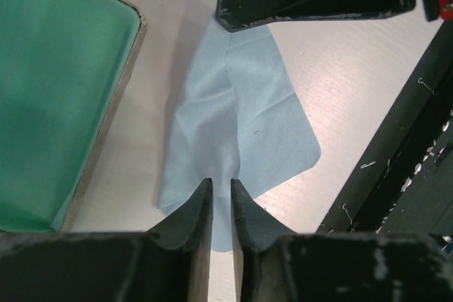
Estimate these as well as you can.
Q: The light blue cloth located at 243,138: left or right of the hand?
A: I'm going with right.
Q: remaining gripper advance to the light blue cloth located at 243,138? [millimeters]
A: About 41 millimeters, forward only.
